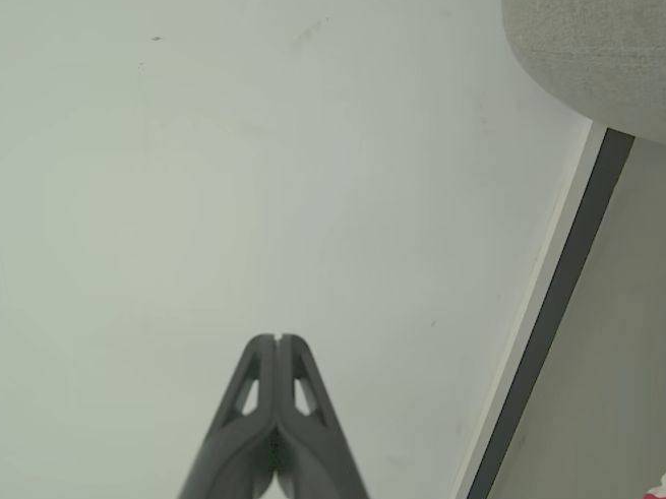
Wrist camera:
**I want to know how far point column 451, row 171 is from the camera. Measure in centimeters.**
Approx. 66.3 centimeters.

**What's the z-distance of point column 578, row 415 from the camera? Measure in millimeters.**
Approx. 720 millimeters.

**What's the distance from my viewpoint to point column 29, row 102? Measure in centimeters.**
Approx. 55.3 centimeters.

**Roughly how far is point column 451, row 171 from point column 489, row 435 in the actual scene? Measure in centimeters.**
Approx. 45.8 centimeters.

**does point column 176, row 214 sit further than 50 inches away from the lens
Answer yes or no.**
No.

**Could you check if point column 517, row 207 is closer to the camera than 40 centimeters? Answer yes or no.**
No.

